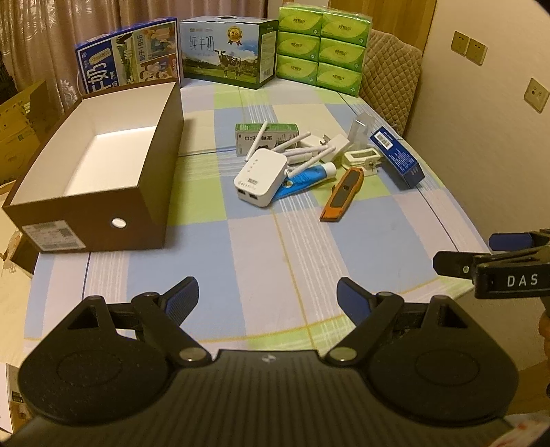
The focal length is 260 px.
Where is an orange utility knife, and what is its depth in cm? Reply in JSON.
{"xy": [350, 183], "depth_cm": 41.3}
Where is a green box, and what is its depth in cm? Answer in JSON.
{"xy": [331, 76], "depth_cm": 66.7}
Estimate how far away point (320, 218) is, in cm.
37.7
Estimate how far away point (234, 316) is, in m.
0.282
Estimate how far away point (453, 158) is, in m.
0.834
